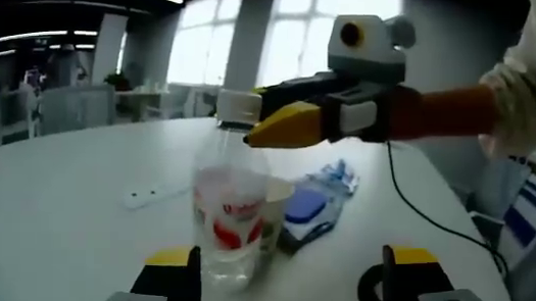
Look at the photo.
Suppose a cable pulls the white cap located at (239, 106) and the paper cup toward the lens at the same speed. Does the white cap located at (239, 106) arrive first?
yes
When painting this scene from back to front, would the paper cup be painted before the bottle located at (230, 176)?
yes
